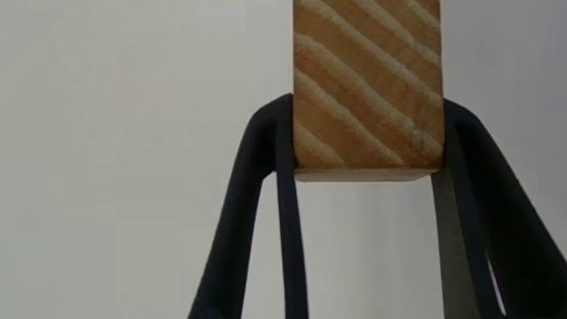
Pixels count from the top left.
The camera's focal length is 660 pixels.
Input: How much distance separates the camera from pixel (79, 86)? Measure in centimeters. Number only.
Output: 29.5
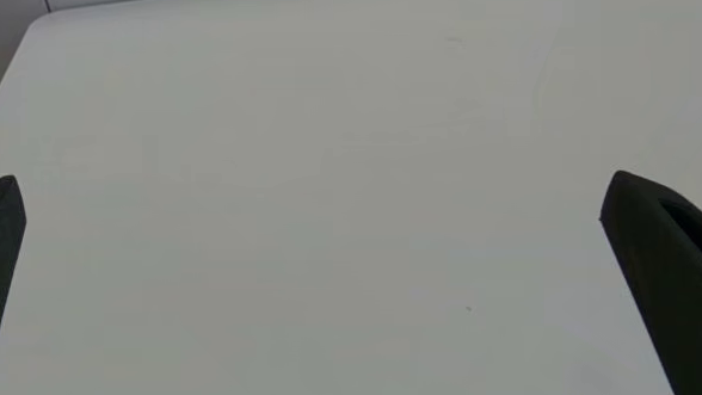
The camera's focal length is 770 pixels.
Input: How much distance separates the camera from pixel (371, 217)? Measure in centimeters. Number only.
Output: 45.0
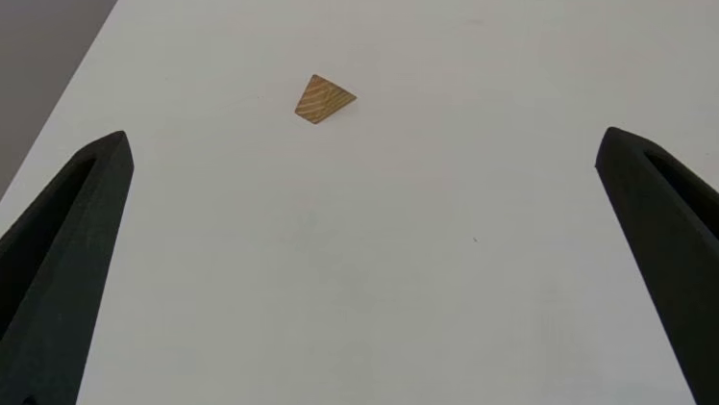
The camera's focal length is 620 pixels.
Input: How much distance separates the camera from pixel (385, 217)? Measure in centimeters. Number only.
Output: 40.7
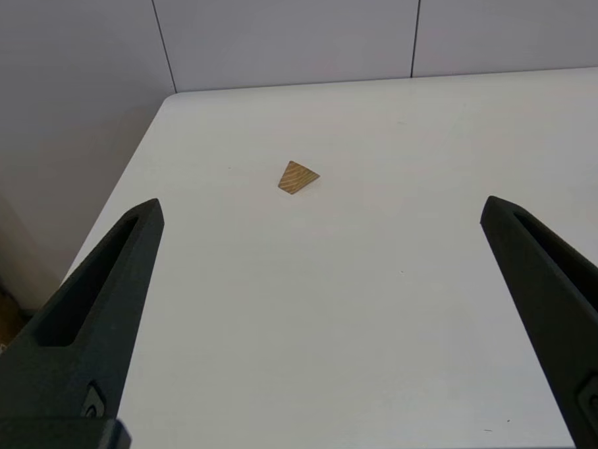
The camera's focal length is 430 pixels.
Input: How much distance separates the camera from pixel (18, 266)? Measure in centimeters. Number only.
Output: 108.2
